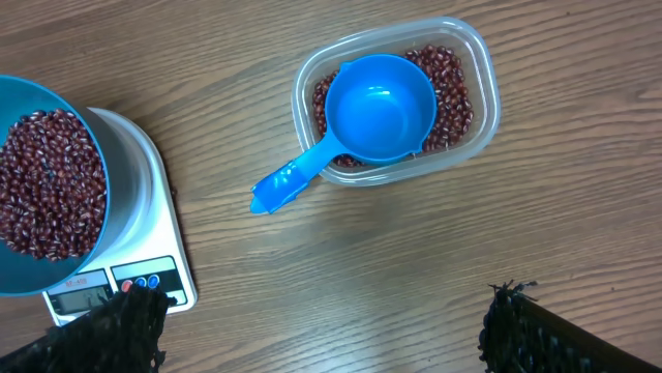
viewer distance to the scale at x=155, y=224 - 33.0 centimeters
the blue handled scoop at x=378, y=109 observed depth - 30.6 centimeters
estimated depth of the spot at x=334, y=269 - 35.0 centimeters
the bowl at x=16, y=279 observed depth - 27.0 centimeters
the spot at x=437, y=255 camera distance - 34.4 centimeters
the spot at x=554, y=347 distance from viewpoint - 7.0 centimeters
